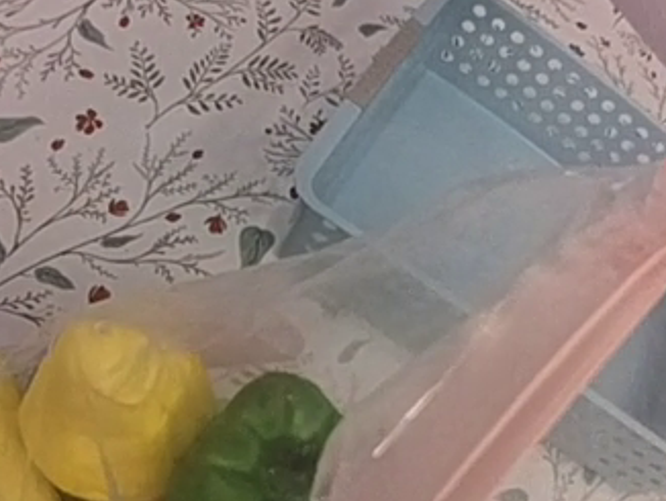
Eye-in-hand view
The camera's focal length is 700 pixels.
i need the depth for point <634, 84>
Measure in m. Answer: The depth is 0.565 m.
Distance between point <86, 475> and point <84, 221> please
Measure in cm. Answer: About 17.4 cm, straight-line.
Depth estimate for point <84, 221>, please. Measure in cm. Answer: The depth is 36.5 cm.
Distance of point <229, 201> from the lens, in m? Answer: Somewhere near 0.396 m.
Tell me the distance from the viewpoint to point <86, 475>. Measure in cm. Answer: The camera is 22.8 cm from point <86, 475>.
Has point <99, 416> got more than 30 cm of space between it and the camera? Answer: No.
